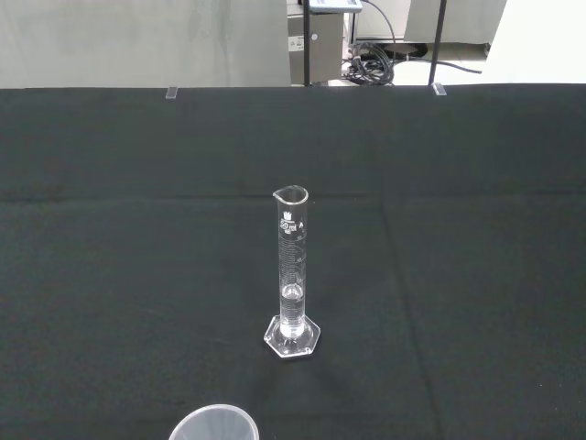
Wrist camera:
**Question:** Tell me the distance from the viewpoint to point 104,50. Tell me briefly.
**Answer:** From the lens, point 104,50 is about 1849 mm away.

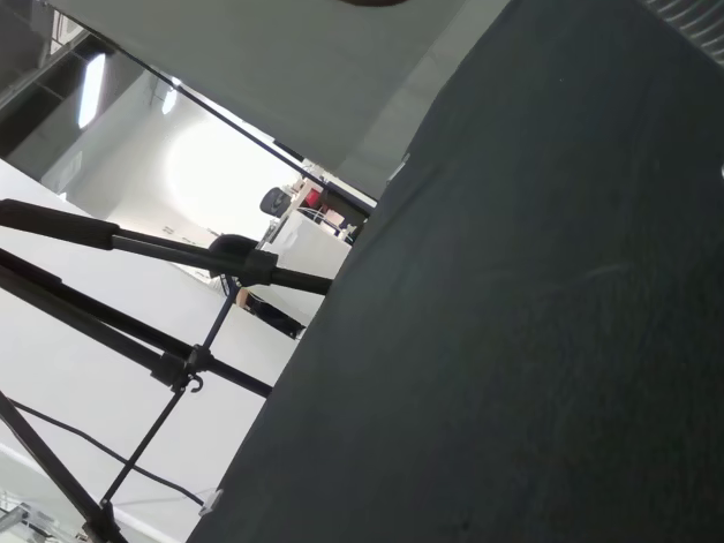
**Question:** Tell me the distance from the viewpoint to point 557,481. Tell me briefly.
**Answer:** From the lens, point 557,481 is about 163 mm away.

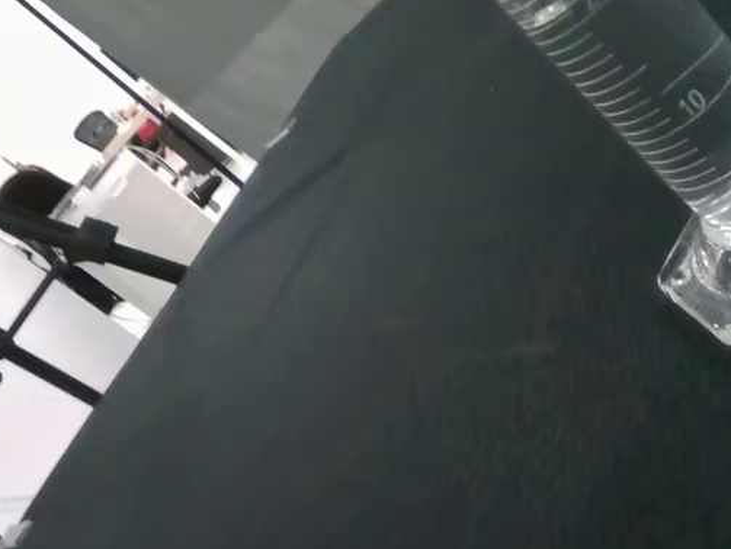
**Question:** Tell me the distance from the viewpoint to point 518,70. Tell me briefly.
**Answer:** From the lens, point 518,70 is about 413 mm away.

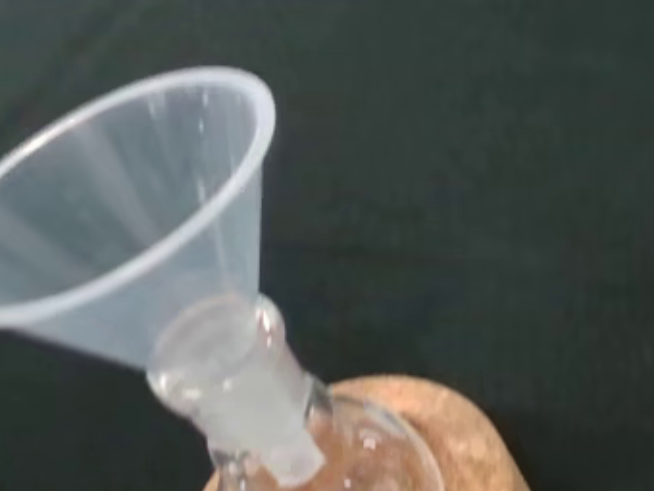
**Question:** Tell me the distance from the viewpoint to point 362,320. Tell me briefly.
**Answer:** From the lens, point 362,320 is about 341 mm away.

